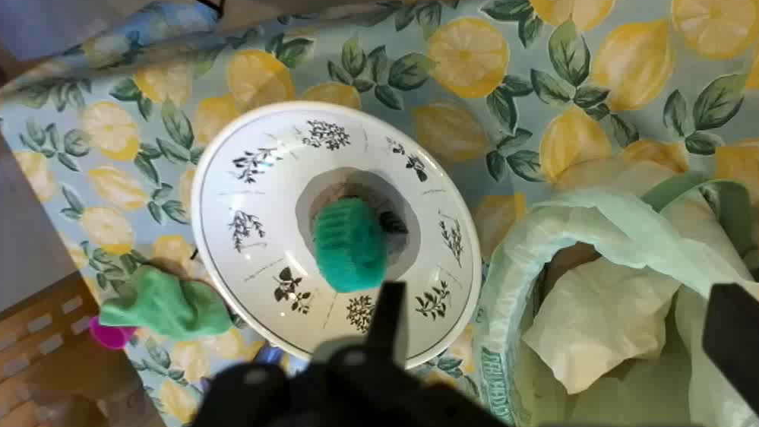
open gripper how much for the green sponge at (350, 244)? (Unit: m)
~0.075 metres

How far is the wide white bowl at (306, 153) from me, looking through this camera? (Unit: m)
~0.609 metres

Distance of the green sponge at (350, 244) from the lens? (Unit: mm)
~567 millimetres

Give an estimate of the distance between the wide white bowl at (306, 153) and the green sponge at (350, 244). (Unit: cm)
~12.1 centimetres

